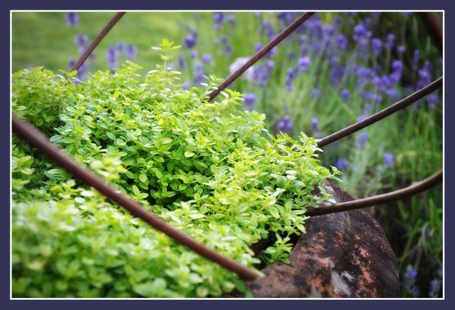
Q: Give the depth of the rusty metal rod at 121,198 relative to the camera.
A: 51.4 cm
Q: Give the depth of the green herb plant at 157,173 relative to the camera.
A: 64.1 cm
Q: Give the depth of the point at 303,247 relative to the camera.
A: 59.1 cm
Q: Give the depth of the point at 51,195 relative to the camera.
A: 60.7 cm
Q: Give the depth of the point at 110,218 relative to the camera.
A: 54.3 cm
